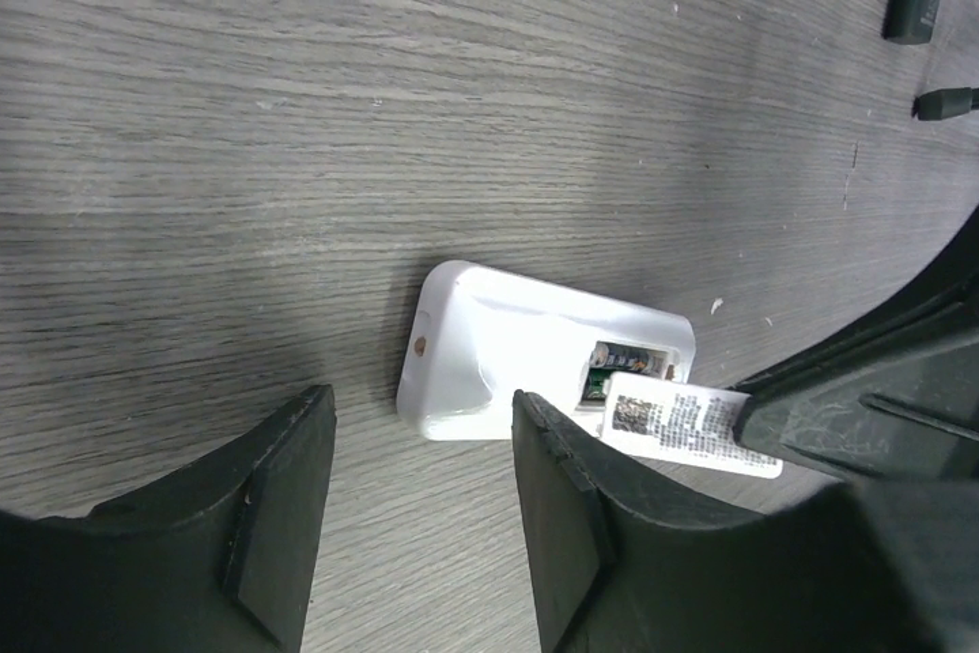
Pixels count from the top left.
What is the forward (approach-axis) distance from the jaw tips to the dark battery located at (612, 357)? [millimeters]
32 millimeters.
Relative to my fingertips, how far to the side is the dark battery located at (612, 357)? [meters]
Right: 0.062 meters.
